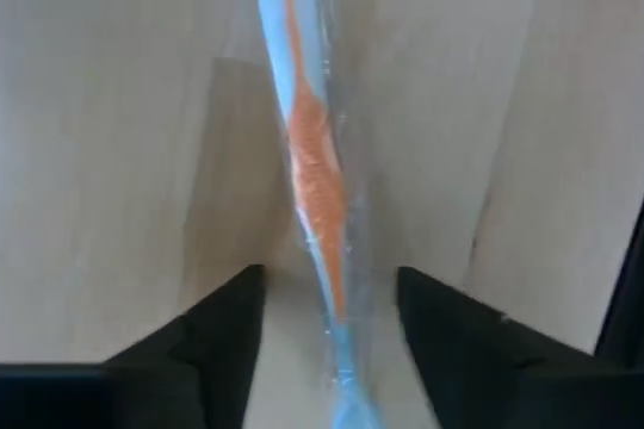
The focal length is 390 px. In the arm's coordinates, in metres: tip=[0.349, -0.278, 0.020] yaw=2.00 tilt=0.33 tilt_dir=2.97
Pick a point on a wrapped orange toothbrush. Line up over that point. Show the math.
Wrapped orange toothbrush: at (315, 204)
Where the gripper would land: (329, 285)
Error right in the image ≈ -0.008 m
Error up in the image ≈ 0.023 m
Image right, in the arm's axes = (cos(yaw), sin(yaw)) = (cos(2.00), sin(2.00)) = (-0.416, 0.909)
Image up, in the arm's axes = (-sin(yaw), cos(yaw)) = (-0.909, -0.416)
Move = error right × image right + error up × image up = -0.008 × (-0.416, 0.909) + 0.023 × (-0.909, -0.416) = (-0.018, -0.017) m
Goal = tip + move = (0.349, -0.278) + (-0.018, -0.017) = (0.331, -0.295) m
Distance to move = √((-0.018)² + (-0.017)²) = 0.025 m
Lined up already (within 0.02 m)? 0.025 ≥ 0.02, so no
